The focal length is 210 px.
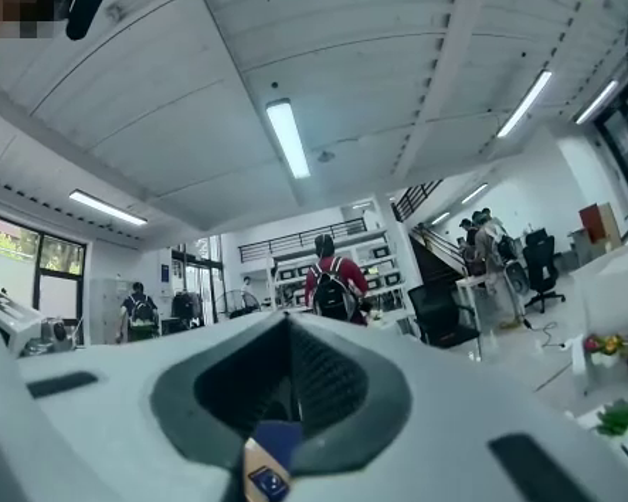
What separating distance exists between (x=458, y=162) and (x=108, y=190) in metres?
5.907

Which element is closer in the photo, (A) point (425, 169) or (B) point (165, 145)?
(B) point (165, 145)

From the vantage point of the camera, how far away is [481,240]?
253.3 centimetres

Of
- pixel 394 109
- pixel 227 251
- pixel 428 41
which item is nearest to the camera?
pixel 428 41

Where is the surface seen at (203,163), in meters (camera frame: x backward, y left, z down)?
(-2.212, 1.323, -1.018)

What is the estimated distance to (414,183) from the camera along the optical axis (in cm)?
363.5

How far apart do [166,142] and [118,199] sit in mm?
1566

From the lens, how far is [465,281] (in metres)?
3.018

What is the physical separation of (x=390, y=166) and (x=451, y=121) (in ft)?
4.038

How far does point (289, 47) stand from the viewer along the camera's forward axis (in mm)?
1155

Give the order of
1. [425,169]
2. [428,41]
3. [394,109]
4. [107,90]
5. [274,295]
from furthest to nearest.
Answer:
[425,169] > [274,295] > [394,109] > [428,41] > [107,90]

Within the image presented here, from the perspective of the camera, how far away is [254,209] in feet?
12.277

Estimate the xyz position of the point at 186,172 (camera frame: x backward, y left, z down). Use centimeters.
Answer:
(-226.7, 159.2, -94.5)

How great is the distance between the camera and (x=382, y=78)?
1620 mm

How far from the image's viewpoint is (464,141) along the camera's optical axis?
298.0cm

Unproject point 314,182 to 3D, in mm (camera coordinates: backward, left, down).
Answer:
(-3324, -10, -1100)

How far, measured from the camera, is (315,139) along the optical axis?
91.23 inches

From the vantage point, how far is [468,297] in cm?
290.4

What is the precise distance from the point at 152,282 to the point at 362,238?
14.102 feet

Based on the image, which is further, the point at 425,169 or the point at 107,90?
the point at 425,169

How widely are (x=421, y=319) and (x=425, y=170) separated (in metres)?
2.772

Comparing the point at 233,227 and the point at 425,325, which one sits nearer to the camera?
the point at 425,325

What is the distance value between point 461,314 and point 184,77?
11.664 ft
